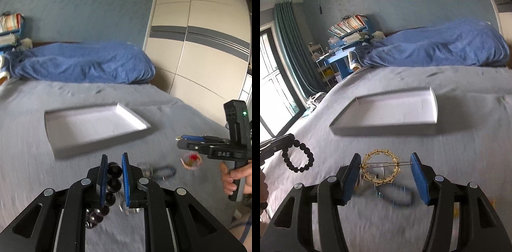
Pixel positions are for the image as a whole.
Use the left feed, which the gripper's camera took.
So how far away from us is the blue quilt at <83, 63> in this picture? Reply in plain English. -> The depth at the blue quilt at <83, 63> is 0.849 m.
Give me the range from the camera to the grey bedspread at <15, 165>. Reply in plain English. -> The z-distance from the camera to the grey bedspread at <15, 165> is 0.177 m.
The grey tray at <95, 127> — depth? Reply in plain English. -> The depth at the grey tray at <95, 127> is 0.375 m.
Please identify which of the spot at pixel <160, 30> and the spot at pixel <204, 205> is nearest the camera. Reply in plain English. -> In the comparison between the spot at pixel <160, 30> and the spot at pixel <204, 205>, the closer to the camera is the spot at pixel <204, 205>.
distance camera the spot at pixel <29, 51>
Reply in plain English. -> From the viewpoint of this photo, the spot at pixel <29, 51> is 0.739 m away.
